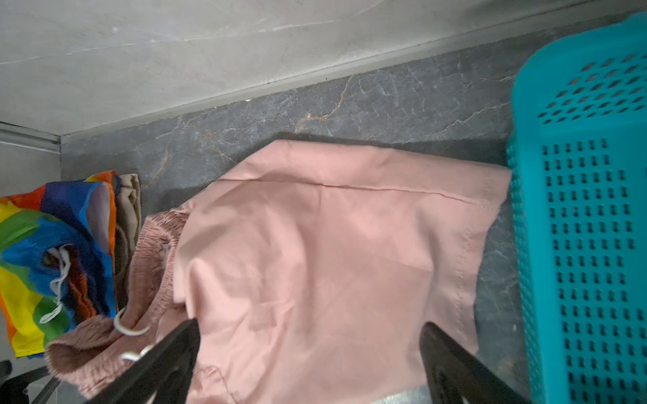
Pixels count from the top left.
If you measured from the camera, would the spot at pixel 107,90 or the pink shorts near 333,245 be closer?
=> Going with the pink shorts near 333,245.
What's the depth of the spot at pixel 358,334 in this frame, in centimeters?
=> I'd estimate 26.4 cm.
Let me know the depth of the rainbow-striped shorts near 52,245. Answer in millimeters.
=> 344 mm, roughly.
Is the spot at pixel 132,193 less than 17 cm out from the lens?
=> Nope
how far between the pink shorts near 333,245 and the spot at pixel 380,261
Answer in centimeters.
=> Roughly 6.0 cm in a straight line.
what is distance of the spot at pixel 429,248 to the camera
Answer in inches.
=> 10.4 in or so.
